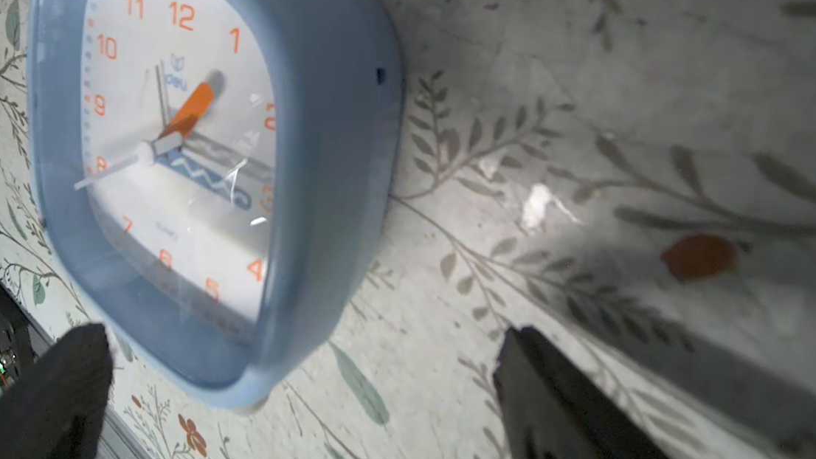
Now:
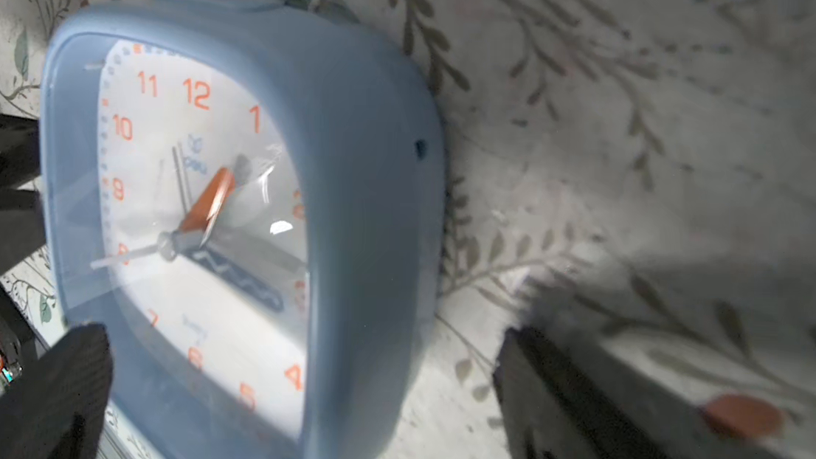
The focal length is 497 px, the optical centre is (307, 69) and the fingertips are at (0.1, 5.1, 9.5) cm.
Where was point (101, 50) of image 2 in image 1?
out of view
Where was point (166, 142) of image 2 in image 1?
[149, 61]
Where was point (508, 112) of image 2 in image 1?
out of view
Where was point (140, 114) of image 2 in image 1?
[125, 34]
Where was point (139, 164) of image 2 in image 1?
[122, 82]
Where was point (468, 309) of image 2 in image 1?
[451, 202]
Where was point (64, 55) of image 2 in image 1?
out of view
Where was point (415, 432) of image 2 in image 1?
[404, 339]
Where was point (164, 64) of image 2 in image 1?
out of view
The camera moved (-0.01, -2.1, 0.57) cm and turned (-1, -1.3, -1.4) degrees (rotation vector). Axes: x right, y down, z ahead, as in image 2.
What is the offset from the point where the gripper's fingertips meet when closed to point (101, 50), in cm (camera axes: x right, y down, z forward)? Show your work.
Match in image 1: out of view, so can't triangulate
Estimated depth ≈ 11.3 cm
Right of the camera = (x - centre x) · depth / focal length = (101 - 307) · 11.3 / 497 = -4.7 cm
Down from the camera = (y - centre y) · depth / focal length = (50 - 69) · 11.3 / 497 = -0.4 cm
From the fingertips = (right, down, depth) - fingertips = (-4.7, -0.4, 11.3) - (0.1, 5.1, 9.5) = (-4.8, -5.5, 1.8) cm
Between the fingers? no
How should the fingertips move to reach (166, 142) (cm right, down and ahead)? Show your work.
Match in image 1: (149, 61)
Lens distortion: small
Without the rotation = (149, 61) rotated by (1, 1.3, 1.4) degrees = (162, 49)
Parallax in y = 49 - 142 = -93 px
Pixels from centre = 49 - 69 = -20 px
Depth = (focal length · move down - pixels from centre · move ahead) / parallax = (497 · (-2.1) - (-20) · 0.57) / (-93) = (-1043.7 - (-11.4)) / (-93) = -1032.3 / (-93) = 11.1 cm
Right of the camera = (x - centre x) · depth / focal length = (166 - 307) · 11.1 / 497 = -3.1 cm
Down from the camera = (y - centre y) · depth / focal length = (142 - 69) · 11.1 / 497 = 1.6 cm
From the fingertips = (right, down, depth) - fingertips = (-3.1, 1.6, 11.1) - (0.1, 5.1, 9.5) = (-3.2, -3.5, 1.6) cm
Between the fingers? no
